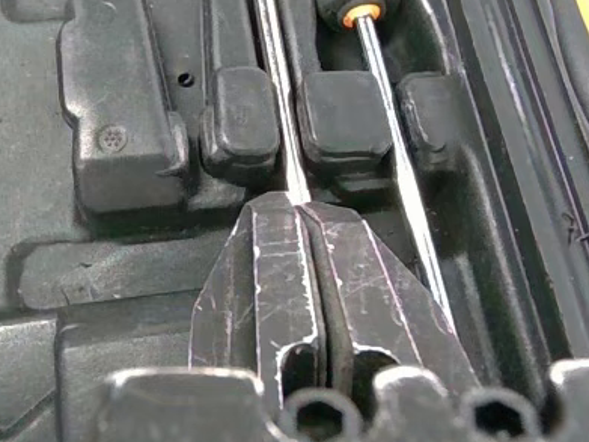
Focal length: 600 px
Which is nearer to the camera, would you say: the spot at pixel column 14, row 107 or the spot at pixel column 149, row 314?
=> spot at pixel column 149, row 314
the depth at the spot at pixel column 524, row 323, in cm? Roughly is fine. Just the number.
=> 12
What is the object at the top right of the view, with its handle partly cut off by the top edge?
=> It is a screwdriver with a black and orange handle.
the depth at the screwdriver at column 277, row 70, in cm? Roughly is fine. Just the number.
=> 13
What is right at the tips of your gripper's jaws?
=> A thin, shiny metal shaft
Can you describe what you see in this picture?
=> My dark, scuffed gripper is over a black molded tool case that holds tools with long, shiny metal shafts.
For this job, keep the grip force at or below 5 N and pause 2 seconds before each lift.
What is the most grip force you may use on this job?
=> 5 N
